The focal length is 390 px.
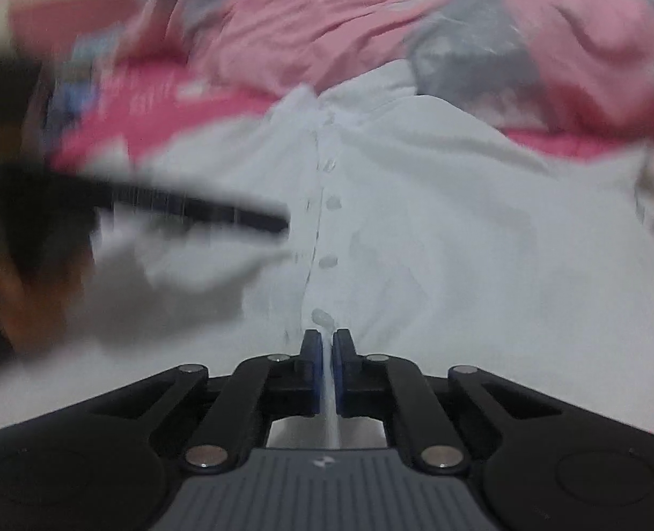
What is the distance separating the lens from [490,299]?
8.00 inches

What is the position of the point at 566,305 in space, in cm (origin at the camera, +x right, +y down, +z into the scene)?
(13.0, 2.3, 19.2)

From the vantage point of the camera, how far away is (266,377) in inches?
3.69

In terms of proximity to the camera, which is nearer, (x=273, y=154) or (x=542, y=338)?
(x=542, y=338)

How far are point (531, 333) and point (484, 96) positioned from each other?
285 millimetres

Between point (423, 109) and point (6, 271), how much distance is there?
1.203ft

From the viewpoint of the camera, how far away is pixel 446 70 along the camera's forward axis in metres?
0.380

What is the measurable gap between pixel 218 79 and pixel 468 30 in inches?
16.80

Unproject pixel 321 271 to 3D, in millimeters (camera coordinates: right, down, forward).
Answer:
(-3, 3, 236)

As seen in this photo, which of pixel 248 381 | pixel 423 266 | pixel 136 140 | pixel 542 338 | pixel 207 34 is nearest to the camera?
pixel 248 381

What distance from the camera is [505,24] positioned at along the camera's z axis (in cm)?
34.0

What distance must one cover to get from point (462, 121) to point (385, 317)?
0.231m

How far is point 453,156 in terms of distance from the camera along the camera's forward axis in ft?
1.053

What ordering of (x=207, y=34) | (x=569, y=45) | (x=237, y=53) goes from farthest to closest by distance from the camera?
(x=207, y=34)
(x=237, y=53)
(x=569, y=45)

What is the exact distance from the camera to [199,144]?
1.300ft

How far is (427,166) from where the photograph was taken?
32.0cm

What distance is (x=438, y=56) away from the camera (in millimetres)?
384

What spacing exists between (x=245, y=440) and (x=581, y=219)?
26.2 cm

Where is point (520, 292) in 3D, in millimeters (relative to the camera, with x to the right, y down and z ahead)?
(106, 15, 203)

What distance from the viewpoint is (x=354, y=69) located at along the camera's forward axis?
0.439m

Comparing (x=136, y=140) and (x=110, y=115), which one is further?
(x=110, y=115)

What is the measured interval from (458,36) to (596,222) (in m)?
0.269

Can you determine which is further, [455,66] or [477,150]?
[455,66]
